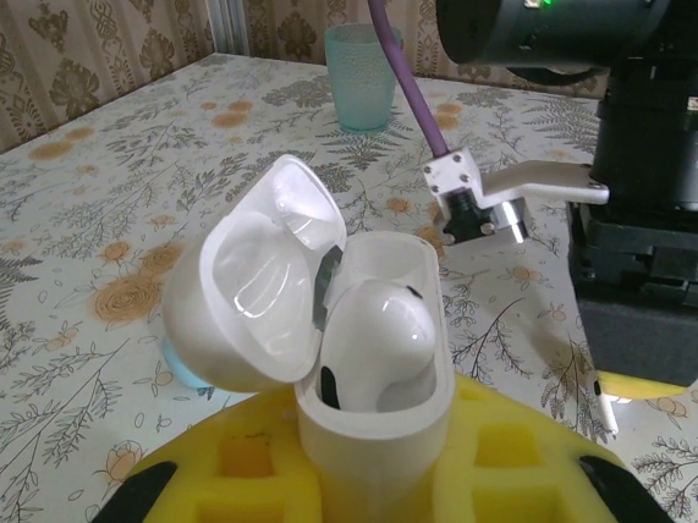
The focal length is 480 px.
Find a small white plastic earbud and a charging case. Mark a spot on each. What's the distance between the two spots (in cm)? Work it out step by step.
Small white plastic earbud: pixel (379, 334), depth ≈ 6.5 cm
Charging case: pixel (248, 296), depth ≈ 6.1 cm
Difference across the image ≈ 1.8 cm
Depth difference = 6.5 − 6.1 = 0.4 cm
Distance = √(difference across the image² + depth difference²) = √(1.8² + 0.4²) = 1.8 cm
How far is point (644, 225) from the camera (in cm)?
16.9
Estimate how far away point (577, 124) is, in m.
0.531
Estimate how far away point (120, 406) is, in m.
0.249
